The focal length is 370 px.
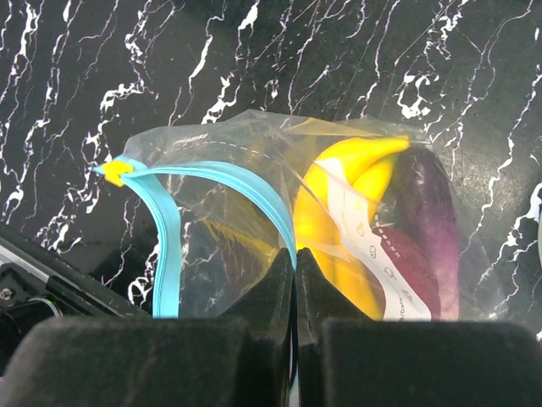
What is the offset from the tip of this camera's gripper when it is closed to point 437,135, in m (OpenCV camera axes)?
(0.141, -0.083, 0.174)

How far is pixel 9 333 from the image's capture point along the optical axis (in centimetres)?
39.5

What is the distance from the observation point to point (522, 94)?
0.978ft

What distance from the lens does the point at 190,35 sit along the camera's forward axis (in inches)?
16.01

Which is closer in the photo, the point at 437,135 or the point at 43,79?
the point at 437,135

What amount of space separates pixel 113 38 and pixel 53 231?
0.247 meters

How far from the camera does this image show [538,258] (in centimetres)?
29.6

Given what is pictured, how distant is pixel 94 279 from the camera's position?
0.462 meters

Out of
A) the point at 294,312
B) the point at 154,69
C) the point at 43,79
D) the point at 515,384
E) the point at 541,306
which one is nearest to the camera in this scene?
the point at 515,384

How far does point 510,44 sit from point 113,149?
424mm

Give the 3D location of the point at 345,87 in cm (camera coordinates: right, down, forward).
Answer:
(7.2, -11.2, 35.0)

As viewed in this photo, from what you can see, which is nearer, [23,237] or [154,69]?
[154,69]

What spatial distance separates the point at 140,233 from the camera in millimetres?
436

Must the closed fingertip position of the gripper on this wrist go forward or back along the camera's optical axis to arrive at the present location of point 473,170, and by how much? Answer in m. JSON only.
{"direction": "forward", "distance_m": 0.164}

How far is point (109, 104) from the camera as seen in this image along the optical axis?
44.6 centimetres

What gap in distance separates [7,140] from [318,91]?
41.7 centimetres

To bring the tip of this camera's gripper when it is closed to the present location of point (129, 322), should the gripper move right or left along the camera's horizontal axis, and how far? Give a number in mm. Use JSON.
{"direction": "left", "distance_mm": 23}

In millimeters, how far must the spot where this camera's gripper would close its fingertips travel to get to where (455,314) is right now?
244

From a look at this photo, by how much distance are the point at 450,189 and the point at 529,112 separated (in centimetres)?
9.1

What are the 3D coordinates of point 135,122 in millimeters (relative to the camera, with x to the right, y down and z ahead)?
(-155, -93, 434)

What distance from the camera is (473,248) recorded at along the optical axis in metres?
0.314

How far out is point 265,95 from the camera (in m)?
0.379

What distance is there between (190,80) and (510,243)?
1.168ft

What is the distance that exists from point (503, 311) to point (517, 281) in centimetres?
3.0

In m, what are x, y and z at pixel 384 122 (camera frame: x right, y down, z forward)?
(0.107, -0.076, 0.339)

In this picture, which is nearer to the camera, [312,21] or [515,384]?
[515,384]

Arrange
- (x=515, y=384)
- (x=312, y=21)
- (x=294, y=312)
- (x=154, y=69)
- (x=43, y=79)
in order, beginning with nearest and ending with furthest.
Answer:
(x=515, y=384), (x=294, y=312), (x=312, y=21), (x=154, y=69), (x=43, y=79)
